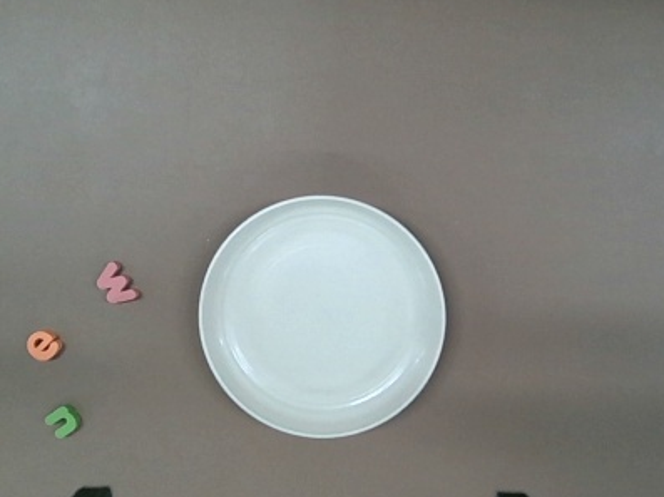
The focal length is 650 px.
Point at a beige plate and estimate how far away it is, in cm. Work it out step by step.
Location: (323, 315)
Opposite edges: (198, 317), (445, 317)
Apparent span = 445 - 198 = 247 px
Real span ≈ 19.9 cm
Depth = focal length * real span / apparent span = 650 * 19.9 / 247 = 52.4 cm
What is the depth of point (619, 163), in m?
0.52
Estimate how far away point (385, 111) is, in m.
0.52
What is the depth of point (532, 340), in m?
0.54
